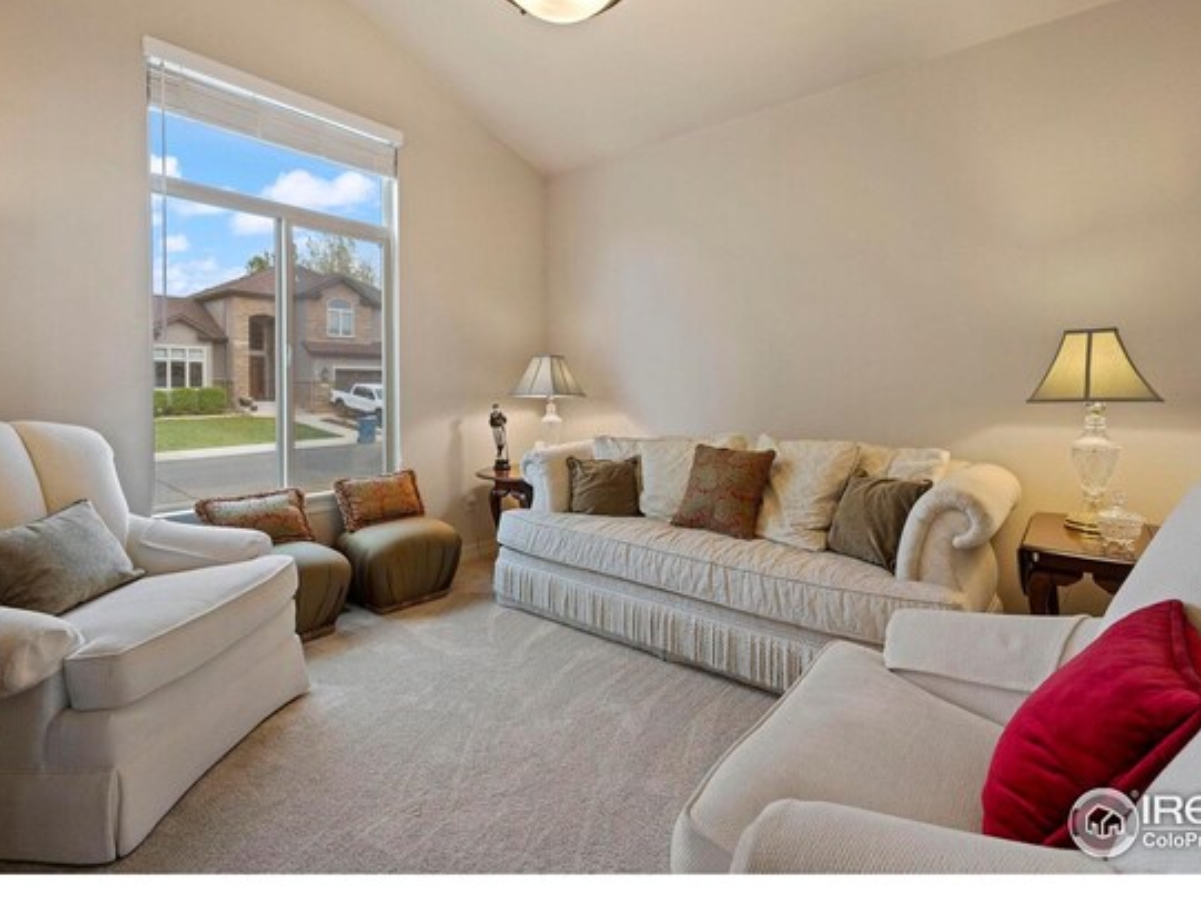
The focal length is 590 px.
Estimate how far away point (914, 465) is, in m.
2.488
